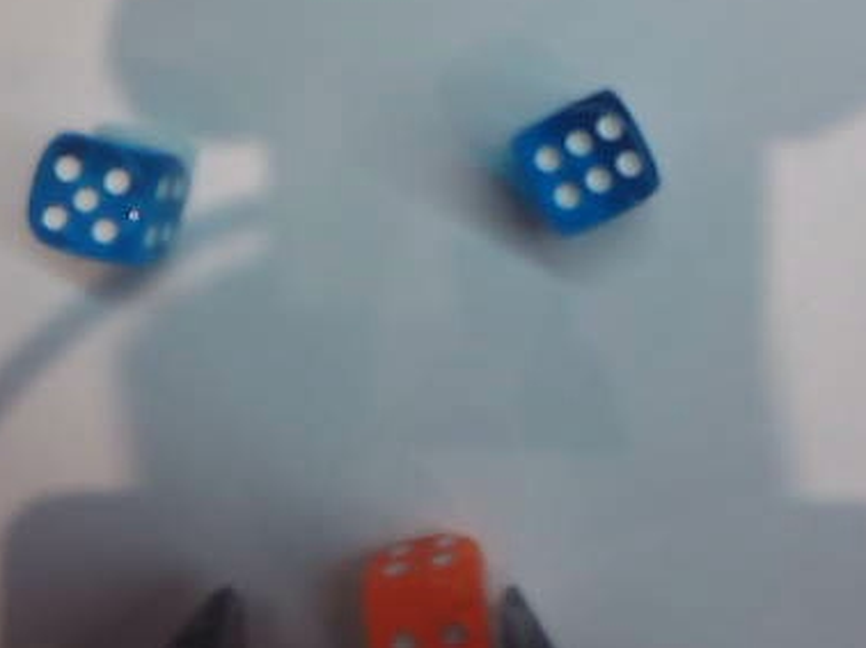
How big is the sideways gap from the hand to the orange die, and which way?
right by 0.5 cm
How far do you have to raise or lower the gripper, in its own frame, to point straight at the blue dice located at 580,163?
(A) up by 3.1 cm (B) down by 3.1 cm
A
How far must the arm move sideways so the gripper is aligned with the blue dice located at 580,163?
right by 2.0 cm
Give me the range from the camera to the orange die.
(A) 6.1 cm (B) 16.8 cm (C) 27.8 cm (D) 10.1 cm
D
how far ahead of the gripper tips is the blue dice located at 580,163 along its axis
2.5 cm
